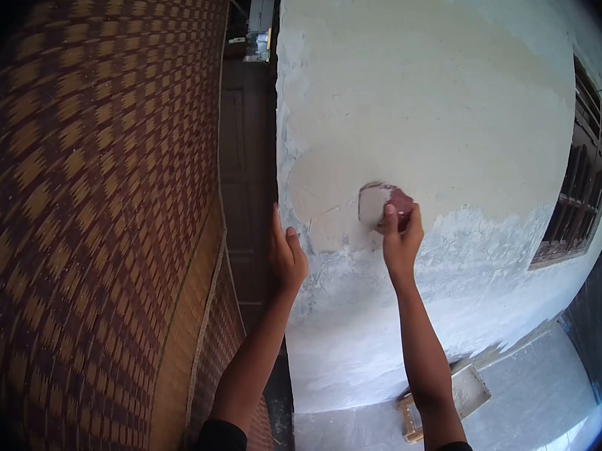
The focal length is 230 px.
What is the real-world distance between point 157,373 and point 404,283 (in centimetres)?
38.1

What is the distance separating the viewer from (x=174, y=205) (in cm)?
25.7

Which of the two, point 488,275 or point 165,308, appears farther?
point 488,275

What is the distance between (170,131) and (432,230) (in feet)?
1.660

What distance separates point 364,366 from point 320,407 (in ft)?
2.049

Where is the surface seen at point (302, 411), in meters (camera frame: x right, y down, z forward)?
(-0.001, 1.166, 1.105)

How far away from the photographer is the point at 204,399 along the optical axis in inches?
12.39

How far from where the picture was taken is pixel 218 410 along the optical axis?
0.840 ft

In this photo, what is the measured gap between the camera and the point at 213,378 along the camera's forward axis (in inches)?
15.03

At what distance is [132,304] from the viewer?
6.21 inches

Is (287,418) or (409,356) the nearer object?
(409,356)

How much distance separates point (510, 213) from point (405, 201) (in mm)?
399

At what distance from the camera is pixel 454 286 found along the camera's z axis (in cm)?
55.4

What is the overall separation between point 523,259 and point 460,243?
1.360ft

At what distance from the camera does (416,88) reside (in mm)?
298

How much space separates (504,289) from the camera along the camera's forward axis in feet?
1.962

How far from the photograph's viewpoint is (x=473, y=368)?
81.6 cm

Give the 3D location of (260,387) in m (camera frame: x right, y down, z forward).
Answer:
(-0.072, 0.274, 0.318)

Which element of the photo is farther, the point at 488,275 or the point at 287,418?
the point at 287,418

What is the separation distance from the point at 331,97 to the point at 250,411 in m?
0.516

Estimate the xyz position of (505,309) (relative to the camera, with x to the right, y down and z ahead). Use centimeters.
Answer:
(91.1, 37.2, 67.6)

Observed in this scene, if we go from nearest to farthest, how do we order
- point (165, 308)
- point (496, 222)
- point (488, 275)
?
point (165, 308) < point (496, 222) < point (488, 275)

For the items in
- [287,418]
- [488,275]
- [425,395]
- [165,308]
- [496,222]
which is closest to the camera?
[165,308]
